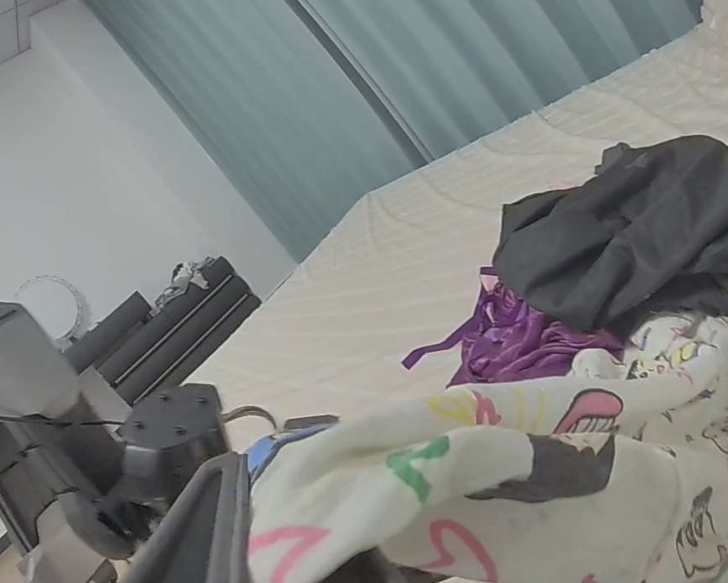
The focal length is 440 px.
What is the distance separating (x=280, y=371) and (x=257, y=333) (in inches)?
16.49

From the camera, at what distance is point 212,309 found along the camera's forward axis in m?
2.94

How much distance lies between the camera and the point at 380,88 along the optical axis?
1899 mm

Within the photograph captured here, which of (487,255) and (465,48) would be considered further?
(465,48)

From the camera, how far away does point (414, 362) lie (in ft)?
2.38

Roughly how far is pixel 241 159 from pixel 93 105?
124.0cm

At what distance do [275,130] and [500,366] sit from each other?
2.28 m

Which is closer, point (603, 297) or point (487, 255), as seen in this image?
point (603, 297)

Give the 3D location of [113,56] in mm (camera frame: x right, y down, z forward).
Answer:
(-1840, -1784, 2617)

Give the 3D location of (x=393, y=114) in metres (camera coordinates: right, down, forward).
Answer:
(0.163, -0.819, 1.973)

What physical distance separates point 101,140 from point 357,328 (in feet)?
9.79

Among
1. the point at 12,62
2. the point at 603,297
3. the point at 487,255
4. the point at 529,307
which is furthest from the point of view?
the point at 12,62

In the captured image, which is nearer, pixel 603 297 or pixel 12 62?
pixel 603 297

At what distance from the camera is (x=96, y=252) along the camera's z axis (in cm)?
276.6

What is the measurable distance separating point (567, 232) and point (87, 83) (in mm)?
3312

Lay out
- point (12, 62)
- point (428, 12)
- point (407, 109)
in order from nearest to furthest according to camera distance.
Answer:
point (428, 12)
point (407, 109)
point (12, 62)

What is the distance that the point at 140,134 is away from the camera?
2728mm

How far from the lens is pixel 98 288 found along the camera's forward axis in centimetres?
276.1

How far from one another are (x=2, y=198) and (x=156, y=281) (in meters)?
1.34

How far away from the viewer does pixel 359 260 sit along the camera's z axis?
1.35 m

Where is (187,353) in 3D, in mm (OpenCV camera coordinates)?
(-1163, 440, 2763)

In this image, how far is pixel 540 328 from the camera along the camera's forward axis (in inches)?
20.37

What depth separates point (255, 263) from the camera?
3189 millimetres
